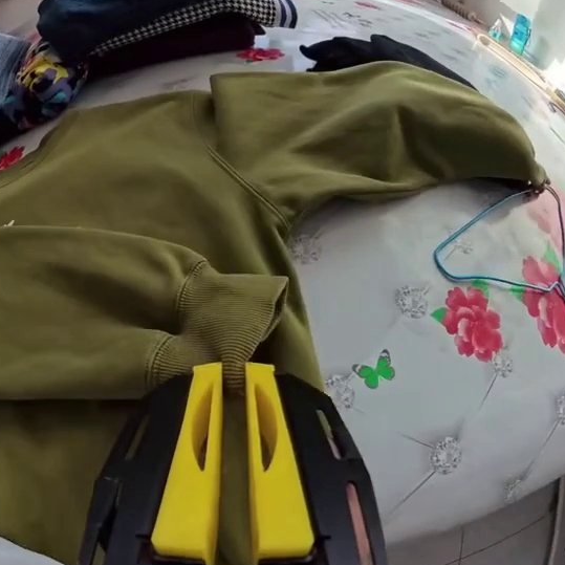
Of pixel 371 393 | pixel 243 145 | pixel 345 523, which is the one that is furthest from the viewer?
pixel 243 145

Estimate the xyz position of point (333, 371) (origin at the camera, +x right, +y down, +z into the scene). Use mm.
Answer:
(44, 70, 233)

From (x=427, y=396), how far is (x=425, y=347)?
4.4cm

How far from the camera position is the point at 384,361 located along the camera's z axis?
24.2 centimetres

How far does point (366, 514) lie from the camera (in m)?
0.06

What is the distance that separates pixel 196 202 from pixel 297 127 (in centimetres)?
15.4

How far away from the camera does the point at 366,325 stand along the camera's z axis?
0.838ft

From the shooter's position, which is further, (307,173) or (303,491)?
(307,173)

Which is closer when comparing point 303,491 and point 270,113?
point 303,491

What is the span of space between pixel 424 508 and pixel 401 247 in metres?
0.24

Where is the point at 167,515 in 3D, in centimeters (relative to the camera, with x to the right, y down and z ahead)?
(-2.5, 5.1, 4.8)

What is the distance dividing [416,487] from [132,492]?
0.24 meters

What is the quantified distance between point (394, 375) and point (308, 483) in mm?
198

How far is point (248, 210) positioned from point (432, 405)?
233 millimetres

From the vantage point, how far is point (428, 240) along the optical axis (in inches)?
12.07

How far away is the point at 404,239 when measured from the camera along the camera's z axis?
0.990ft

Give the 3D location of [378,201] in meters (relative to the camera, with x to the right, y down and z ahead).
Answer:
(0.105, -0.090, 0.319)

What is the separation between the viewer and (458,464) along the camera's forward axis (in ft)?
0.68

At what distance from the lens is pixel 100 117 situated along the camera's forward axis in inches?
13.88

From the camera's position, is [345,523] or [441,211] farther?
[441,211]

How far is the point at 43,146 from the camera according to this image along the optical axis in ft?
1.11

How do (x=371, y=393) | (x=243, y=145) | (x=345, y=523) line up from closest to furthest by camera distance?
(x=345, y=523) → (x=371, y=393) → (x=243, y=145)

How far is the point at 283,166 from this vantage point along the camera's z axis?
29.8 centimetres
